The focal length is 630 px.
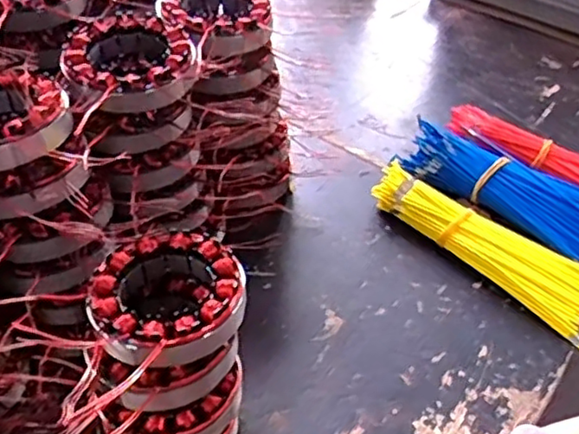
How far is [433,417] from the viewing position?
0.441m

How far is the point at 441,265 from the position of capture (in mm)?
552

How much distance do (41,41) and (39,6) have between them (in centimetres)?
2.8

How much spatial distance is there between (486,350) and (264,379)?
0.173 metres

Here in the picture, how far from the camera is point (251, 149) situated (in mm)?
566

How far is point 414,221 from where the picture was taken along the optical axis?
0.574 m

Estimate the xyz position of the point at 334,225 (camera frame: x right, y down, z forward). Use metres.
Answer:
(0.042, 0.008, 0.593)

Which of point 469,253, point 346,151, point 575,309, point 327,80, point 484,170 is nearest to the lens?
point 575,309

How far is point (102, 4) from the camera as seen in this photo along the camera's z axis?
0.520 metres

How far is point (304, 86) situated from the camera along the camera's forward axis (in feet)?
2.489

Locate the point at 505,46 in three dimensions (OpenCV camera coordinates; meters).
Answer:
(0.302, -0.238, 0.873)

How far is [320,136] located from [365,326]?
0.253 metres

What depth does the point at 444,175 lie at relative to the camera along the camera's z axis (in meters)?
0.614

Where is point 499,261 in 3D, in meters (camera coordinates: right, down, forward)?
(0.178, 0.038, 0.530)

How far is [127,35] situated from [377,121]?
12.94 inches

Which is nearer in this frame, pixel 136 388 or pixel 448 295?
pixel 136 388

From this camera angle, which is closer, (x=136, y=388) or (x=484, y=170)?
(x=136, y=388)

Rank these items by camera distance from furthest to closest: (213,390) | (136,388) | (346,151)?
(346,151) > (213,390) > (136,388)

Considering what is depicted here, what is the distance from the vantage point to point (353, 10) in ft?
3.096

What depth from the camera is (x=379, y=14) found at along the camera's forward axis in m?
0.942

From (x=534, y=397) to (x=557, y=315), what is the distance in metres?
0.078

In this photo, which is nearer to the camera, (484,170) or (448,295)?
(448,295)

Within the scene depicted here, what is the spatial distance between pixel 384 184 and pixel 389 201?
0.054 ft
